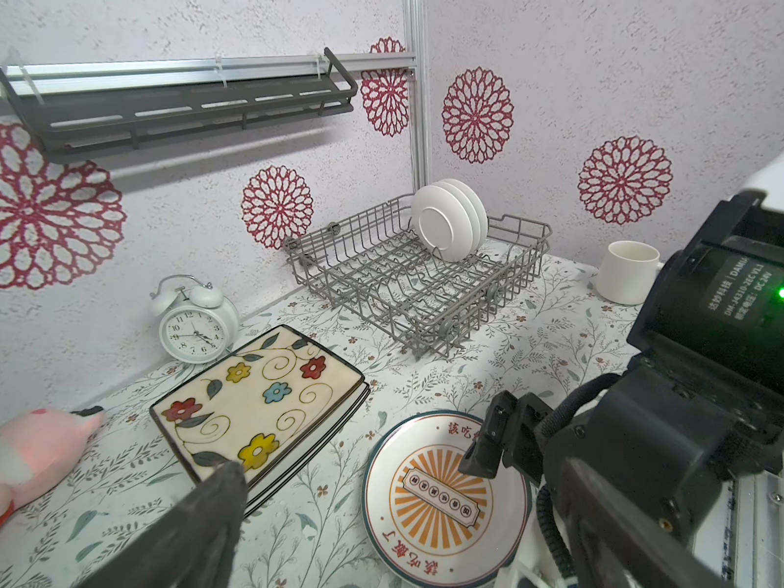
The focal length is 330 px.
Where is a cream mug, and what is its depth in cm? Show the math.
Location: (629, 266)
Endpoints: (614, 302), (641, 242)
Span in pixels = √((641 - 614)² + (302 - 242)²) = 66 px
True span ≈ 11.9 cm
Distance = focal length × true span / span in pixels = 330 × 11.9 / 66 = 59.5 cm
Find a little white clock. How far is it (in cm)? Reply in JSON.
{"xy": [198, 329], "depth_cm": 55.0}
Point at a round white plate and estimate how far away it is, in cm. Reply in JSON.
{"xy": [440, 217], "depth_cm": 77.4}
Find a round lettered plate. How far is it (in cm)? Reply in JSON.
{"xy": [446, 521], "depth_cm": 33.8}
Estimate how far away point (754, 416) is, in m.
0.149
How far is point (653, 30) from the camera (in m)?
0.579
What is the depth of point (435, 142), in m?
0.964
